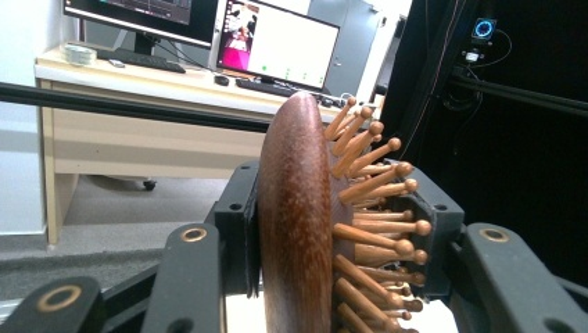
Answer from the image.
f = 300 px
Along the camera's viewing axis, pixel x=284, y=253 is 7.0 cm out.
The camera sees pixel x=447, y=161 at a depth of 138.2 cm.
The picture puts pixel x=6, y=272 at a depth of 105.5 cm.
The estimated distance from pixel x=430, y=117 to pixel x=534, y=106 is 36.8 cm.
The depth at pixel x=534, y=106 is 101.8 cm.
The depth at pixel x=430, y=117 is 130.9 cm.
